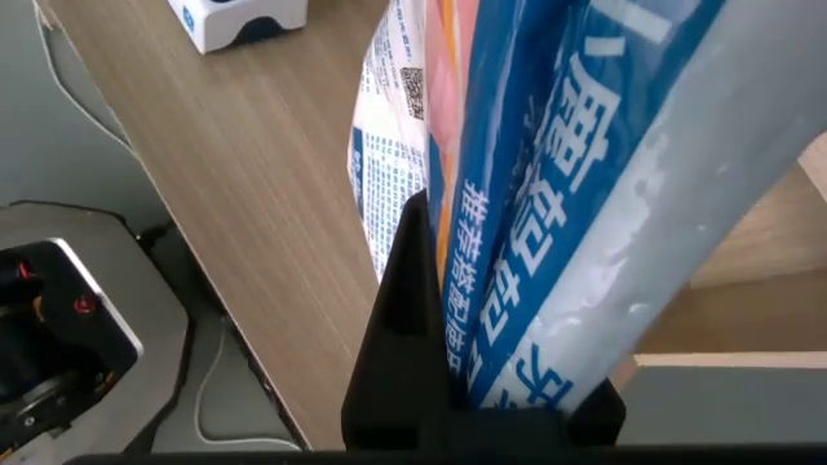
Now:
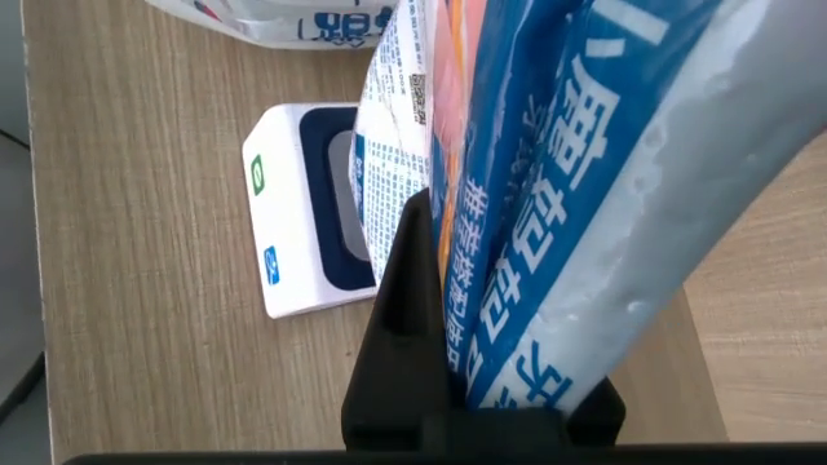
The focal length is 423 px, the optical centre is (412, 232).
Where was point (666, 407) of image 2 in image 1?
hidden
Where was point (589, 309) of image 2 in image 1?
on the gripper
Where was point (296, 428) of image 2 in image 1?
[251, 115]
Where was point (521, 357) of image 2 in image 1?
on the gripper
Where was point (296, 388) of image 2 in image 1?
[244, 97]
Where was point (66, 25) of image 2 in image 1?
out of view
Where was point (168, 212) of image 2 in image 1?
[141, 23]
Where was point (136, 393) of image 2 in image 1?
[161, 105]
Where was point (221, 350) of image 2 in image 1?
[196, 83]
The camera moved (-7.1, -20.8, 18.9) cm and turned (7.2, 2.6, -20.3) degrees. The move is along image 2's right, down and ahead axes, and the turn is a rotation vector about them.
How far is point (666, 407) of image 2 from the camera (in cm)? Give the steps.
In image 1: hidden, so can't triangulate
Depth by eye ≈ 35.5 cm
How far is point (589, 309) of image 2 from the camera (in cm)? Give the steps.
In image 1: it moves with the camera, so can't triangulate
Depth by eye ≈ 5.4 cm
